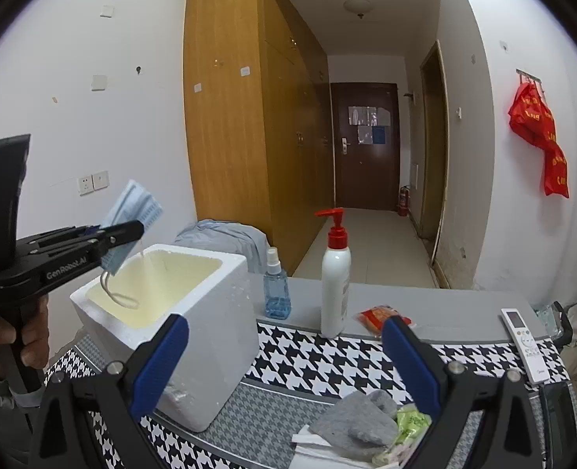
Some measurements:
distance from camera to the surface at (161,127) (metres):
1.210
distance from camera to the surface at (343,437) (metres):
0.176
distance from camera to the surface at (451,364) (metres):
0.061
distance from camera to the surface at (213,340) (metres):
0.220
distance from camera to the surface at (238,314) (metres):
0.268
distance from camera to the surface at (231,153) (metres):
1.393
